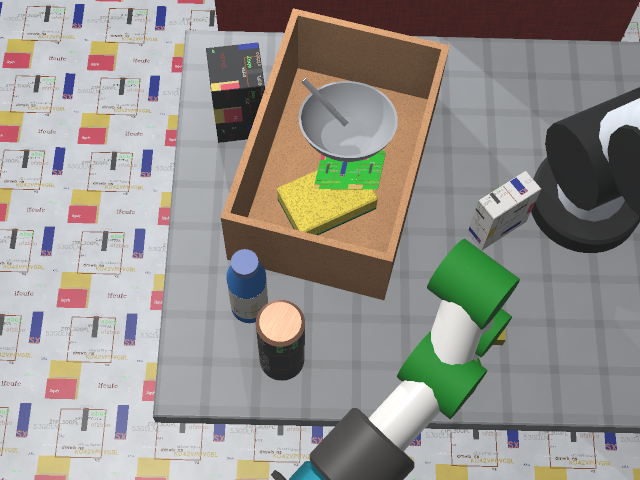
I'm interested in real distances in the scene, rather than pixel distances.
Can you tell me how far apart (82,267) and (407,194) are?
1.112 m

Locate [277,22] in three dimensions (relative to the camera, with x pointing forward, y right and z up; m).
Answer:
(2.019, -0.081, 0.416)

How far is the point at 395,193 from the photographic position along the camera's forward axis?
1342mm

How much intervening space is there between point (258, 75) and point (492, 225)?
332mm

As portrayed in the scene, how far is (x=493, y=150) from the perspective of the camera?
54.10 inches

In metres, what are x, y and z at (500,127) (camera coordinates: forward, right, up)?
(1.389, 0.237, 0.148)

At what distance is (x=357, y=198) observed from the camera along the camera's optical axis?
1.305 meters

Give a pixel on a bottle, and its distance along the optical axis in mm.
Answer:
[246, 285], 1172 mm

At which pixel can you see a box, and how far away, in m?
(503, 210), 1.235 m

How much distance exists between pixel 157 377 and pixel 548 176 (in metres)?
0.540

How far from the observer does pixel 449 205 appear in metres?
1.340

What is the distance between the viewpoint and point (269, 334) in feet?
3.685

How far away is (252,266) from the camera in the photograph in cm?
115.3

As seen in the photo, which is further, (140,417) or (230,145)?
(140,417)

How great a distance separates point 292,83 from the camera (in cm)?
140.5

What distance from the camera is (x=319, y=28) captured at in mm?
1323

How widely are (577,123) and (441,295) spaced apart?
40.0 cm

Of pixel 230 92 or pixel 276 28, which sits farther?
pixel 276 28

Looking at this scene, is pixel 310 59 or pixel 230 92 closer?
pixel 230 92
